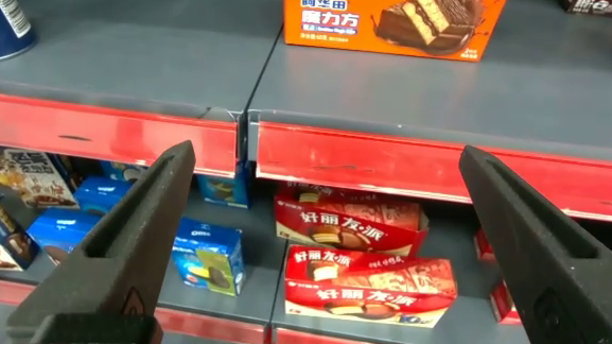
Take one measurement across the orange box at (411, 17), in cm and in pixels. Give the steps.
Real span ≈ 15.3 cm
Edges: (285, 17), (497, 17)
Apparent span = 497 − 285 = 212 px
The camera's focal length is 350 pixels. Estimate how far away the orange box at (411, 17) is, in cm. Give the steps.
Distance = focal length × real span ÷ apparent span = 350 × 15.3 ÷ 212 = 25.3 cm
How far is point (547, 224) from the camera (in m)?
0.09
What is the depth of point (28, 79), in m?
0.24
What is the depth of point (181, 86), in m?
0.23
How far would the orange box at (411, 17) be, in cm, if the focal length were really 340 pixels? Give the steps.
Distance = focal length × real span ÷ apparent span = 340 × 15.3 ÷ 212 = 24.5 cm
